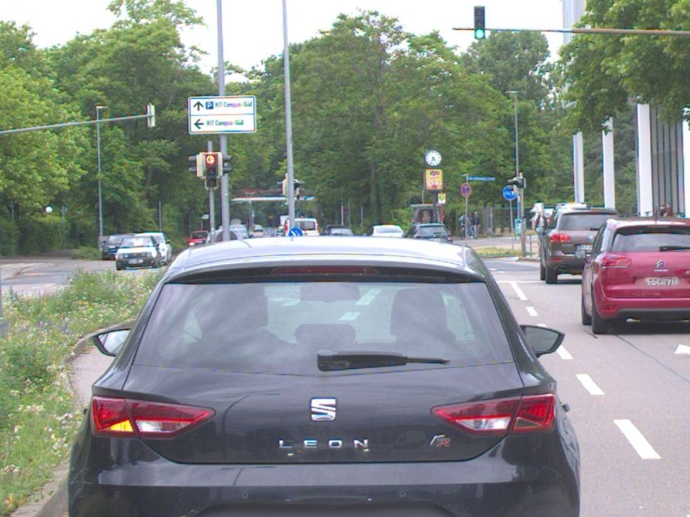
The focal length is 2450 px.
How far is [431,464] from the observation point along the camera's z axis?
24.3 feet

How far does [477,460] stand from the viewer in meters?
7.41

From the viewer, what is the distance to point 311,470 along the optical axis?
7305mm

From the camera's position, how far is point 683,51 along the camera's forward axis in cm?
6366

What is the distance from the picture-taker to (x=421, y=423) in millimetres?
7373

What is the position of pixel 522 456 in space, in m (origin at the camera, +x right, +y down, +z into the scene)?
(0.54, 0.60, 7.41)

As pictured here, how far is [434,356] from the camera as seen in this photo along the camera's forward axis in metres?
7.53

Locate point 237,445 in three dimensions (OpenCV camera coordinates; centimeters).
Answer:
(-32, 56, 739)

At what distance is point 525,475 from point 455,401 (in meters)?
0.35

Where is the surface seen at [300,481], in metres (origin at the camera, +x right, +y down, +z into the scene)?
(-0.13, 0.67, 7.37)

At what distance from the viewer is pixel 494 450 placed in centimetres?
748

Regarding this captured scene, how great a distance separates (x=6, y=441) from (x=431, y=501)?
19.0 ft

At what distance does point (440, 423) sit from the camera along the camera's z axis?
7.36 metres

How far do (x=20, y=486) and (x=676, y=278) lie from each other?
2066cm

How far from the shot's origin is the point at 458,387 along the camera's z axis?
24.4 feet
